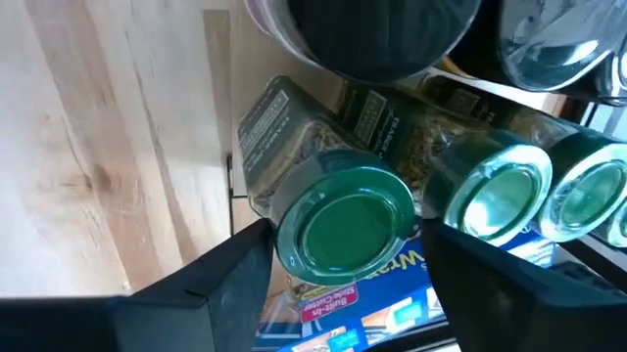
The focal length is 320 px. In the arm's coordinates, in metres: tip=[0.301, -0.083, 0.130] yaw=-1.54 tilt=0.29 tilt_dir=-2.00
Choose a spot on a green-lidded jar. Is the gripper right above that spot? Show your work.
Green-lidded jar: at (345, 224)
Spot straight below the gripper: (350, 231)
Offset right in the picture ≈ -0.005 m
Offset up in the picture ≈ 0.010 m
Picture right, in the arm's axes = (cos(yaw), sin(yaw)) = (cos(-1.54), sin(-1.54)) = (0.031, -1.000)
Picture up, in the arm's axes = (-sin(yaw), cos(yaw)) = (1.000, 0.031)
Move = offset right · picture right + offset up · picture up = -0.005 · (0.031, -1.000) + 0.010 · (1.000, 0.031) = (0.010, 0.005) m
New position = tip + move = (0.301, -0.083) + (0.010, 0.005) = (0.311, -0.078) m
Distance to move = √(0.010² + 0.005²) = 0.011 m
Lined up (within 0.02 m)? 0.011 < 0.02, so yes
